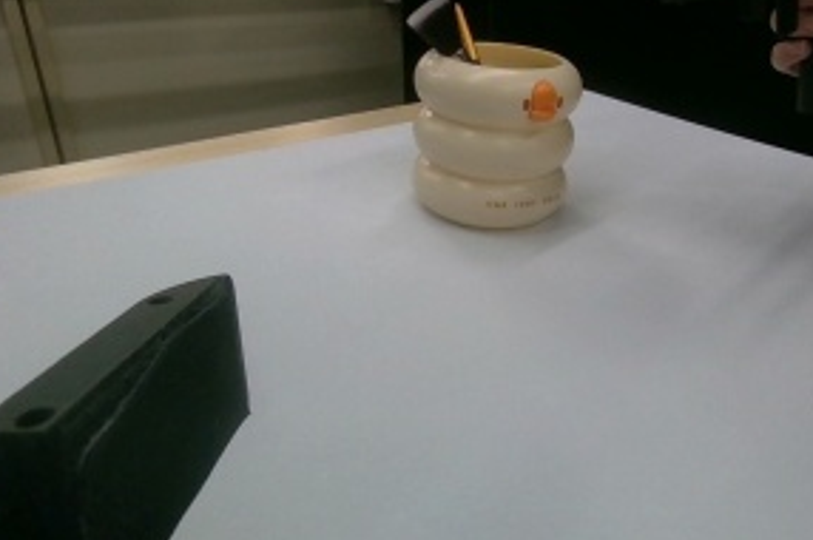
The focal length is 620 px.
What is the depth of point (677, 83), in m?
1.100
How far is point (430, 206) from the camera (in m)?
0.392
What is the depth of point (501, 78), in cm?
33.9
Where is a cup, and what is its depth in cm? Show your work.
Pixel: (493, 135)
Edges: (413, 131), (572, 138)
Size in pixels = sqrt((572 - 413)^2 + (138 - 131)^2) = 159 px
Physical size: about 9.7 cm
Distance from the camera = focal length * physical size / size in pixels = 620 * 9.7 / 159 = 37.8 cm
